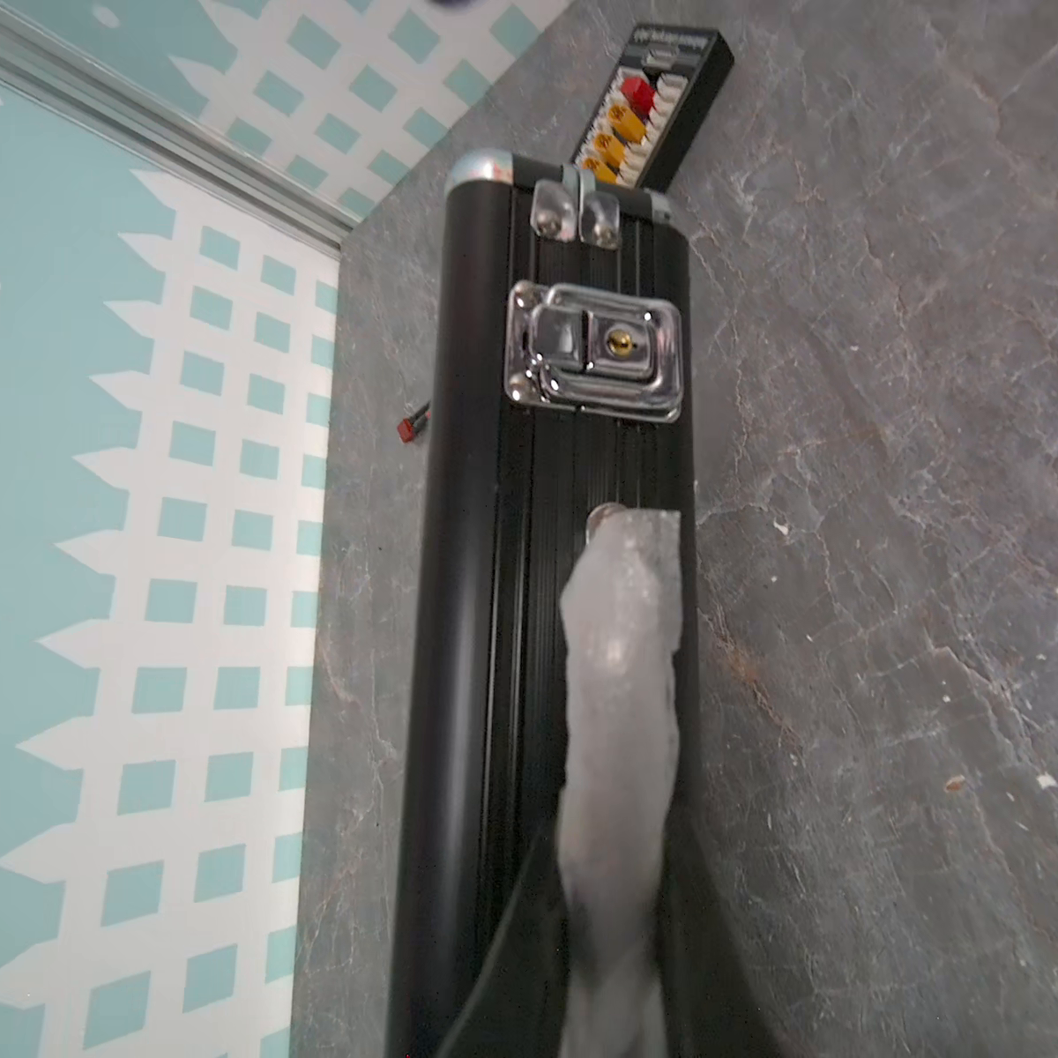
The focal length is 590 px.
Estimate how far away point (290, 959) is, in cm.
44.4
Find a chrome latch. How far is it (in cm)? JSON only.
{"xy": [592, 343], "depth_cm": 13.2}
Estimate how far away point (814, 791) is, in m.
0.22
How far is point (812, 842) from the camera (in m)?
0.21
